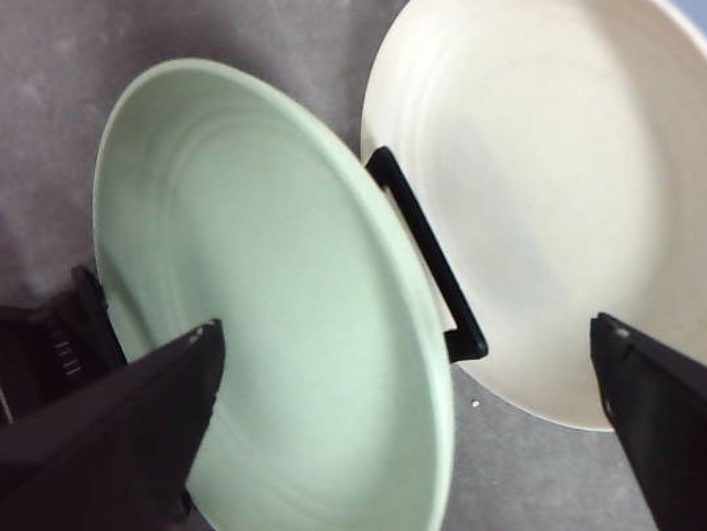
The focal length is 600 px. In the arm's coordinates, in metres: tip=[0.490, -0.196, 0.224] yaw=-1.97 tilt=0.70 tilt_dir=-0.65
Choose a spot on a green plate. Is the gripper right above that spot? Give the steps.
Green plate: pixel (238, 215)
Going straight down, the gripper lands at: (361, 363)
Gap right in the picture ≈ -0.049 m
Gap up in the picture ≈ 0.061 m
Picture right, in the arm's axes = (cos(yaw), sin(yaw)) = (cos(-1.97), sin(-1.97)) = (-0.389, -0.921)
Picture up, in the arm's axes = (-sin(yaw), cos(yaw)) = (0.921, -0.389)
Move = gap right × picture right + gap up × picture up = -0.049 × (-0.389, -0.921) + 0.061 × (0.921, -0.389) = (0.075, 0.021) m
Target = tip + move = (0.490, -0.196) + (0.075, 0.021) = (0.565, -0.175) m
Length of the move = √(0.075² + 0.021²) = 0.078 m
Lined up (within 0.02 m)? 0.078 ≥ 0.02, so no
